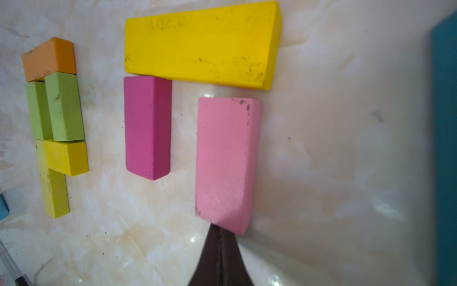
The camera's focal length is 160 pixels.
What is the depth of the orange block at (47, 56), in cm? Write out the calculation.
True size ≈ 2.8 cm
Edge pixels: (45, 42), (51, 73)
Size in the image = sqrt((51 - 45)^2 + (73 - 42)^2) = 32 px
Distance from the camera = focal length * true size / size in the image = 160 * 2.8 / 32 = 14.0 cm
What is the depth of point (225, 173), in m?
0.075
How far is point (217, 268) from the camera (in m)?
0.064
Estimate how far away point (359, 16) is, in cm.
6.2
